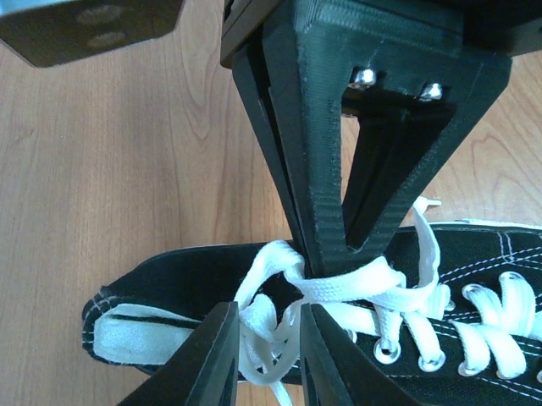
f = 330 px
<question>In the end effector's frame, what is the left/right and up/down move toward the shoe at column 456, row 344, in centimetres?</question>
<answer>You'd move 6.7 centimetres to the right and 2.5 centimetres down.</answer>
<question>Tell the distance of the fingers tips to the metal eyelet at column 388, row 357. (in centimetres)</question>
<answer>roughly 5.2 centimetres</answer>
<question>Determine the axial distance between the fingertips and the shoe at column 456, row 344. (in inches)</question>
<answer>About 0.6 inches.</answer>
